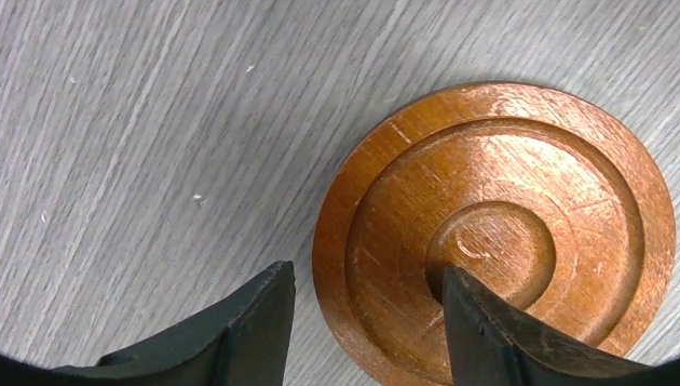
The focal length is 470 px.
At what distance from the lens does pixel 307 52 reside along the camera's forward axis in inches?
5.43

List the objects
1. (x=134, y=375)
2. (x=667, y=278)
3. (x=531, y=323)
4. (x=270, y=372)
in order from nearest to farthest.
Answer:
(x=134, y=375)
(x=531, y=323)
(x=270, y=372)
(x=667, y=278)

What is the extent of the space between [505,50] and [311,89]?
0.187 feet

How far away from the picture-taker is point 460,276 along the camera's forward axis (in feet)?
0.421

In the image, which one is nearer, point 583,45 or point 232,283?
point 583,45

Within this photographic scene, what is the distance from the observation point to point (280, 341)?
12.4 cm

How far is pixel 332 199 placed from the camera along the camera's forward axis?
0.465 feet

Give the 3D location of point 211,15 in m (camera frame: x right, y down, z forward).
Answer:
(-0.036, -0.050, 0.138)

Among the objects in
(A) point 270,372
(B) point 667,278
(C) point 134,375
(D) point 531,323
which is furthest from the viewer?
(B) point 667,278

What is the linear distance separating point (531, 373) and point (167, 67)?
128 mm

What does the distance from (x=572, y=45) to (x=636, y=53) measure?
0.018 meters

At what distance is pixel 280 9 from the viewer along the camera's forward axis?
0.445 feet

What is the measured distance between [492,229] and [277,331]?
7.0 centimetres

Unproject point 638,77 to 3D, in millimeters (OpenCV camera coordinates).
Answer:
(86, -33, 129)

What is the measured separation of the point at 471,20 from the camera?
0.130 m

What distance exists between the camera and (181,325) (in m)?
0.095

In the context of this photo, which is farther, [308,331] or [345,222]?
[308,331]

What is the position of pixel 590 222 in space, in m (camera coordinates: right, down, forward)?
(0.076, 0.009, 0.135)

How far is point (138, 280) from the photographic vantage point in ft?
0.541

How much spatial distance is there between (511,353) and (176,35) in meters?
0.124

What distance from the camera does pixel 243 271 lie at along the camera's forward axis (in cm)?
16.0

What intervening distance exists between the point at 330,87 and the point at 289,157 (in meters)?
0.025

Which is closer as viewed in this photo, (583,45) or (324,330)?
(583,45)
